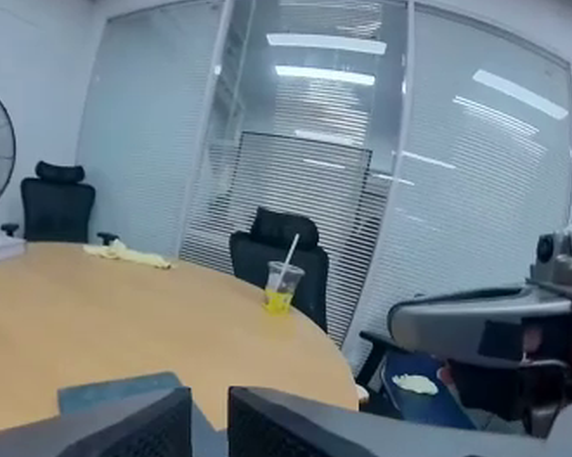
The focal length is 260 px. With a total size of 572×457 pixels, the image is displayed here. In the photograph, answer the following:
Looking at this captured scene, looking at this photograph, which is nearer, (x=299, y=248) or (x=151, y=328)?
(x=151, y=328)

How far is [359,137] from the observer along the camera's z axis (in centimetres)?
140.9

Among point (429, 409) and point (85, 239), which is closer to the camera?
point (429, 409)

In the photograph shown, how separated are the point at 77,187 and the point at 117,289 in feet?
4.684

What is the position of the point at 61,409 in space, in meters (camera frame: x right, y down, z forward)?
(-0.205, 0.177, 0.152)

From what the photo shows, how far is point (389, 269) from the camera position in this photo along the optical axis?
1373 millimetres

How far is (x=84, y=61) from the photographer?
1.515 metres

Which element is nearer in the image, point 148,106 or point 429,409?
point 429,409

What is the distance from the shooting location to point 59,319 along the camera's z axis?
30.1 cm

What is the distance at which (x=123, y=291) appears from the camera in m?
0.500

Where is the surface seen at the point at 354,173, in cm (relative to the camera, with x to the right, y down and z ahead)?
(36.2, -28.5, 141.5)

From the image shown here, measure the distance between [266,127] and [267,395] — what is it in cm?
151.4

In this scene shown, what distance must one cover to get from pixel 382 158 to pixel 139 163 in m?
1.443

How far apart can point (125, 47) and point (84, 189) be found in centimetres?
114.6

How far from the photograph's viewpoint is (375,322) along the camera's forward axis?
1376 millimetres

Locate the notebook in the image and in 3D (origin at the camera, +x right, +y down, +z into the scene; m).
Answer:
(115, 392), at (-0.175, 0.179, 0.206)

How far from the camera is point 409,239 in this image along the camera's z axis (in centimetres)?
136.1

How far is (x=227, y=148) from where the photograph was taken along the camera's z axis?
148.5 cm
